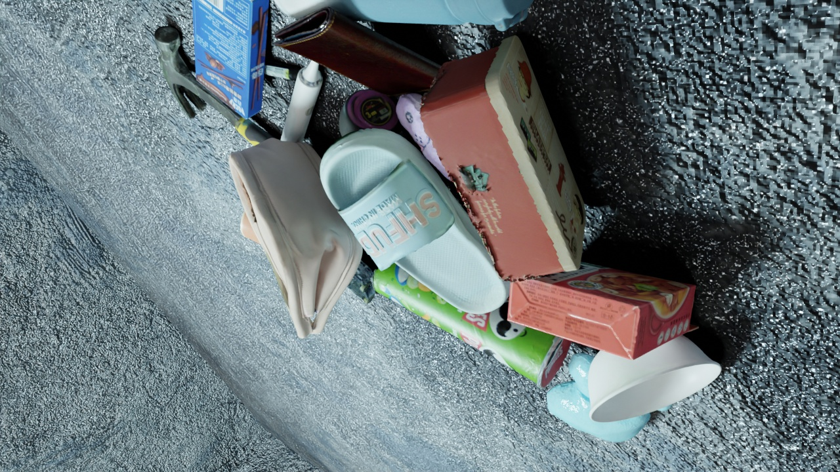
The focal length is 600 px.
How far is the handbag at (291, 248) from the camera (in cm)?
70.8
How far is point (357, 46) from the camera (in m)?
0.48
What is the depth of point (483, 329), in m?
0.66
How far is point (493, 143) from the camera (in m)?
0.42
